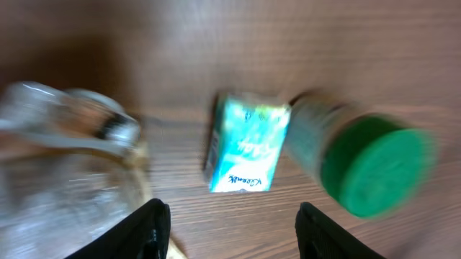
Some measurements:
(1) 0.087 m wide hole, the small teal packet at (252, 116) pass or not
True or false?
Solution: true
(2) Camera distance of the small teal packet at (252, 116)? No need to be exact.
Solution: 0.16 m
(3) What is the real-world size of the small teal packet at (252, 116) at its longest? No need to be exact.
Solution: 0.08 m
